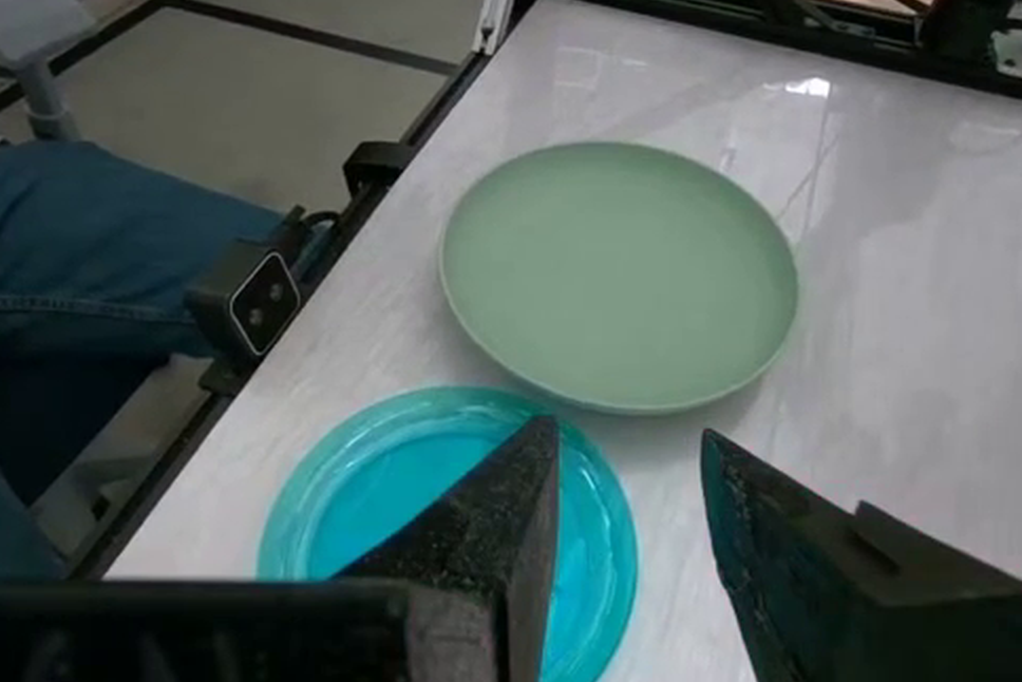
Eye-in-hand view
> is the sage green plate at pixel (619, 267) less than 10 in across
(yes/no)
Yes
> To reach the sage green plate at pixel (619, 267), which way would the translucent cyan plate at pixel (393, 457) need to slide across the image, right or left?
right
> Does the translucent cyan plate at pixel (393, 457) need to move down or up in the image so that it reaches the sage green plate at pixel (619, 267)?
up
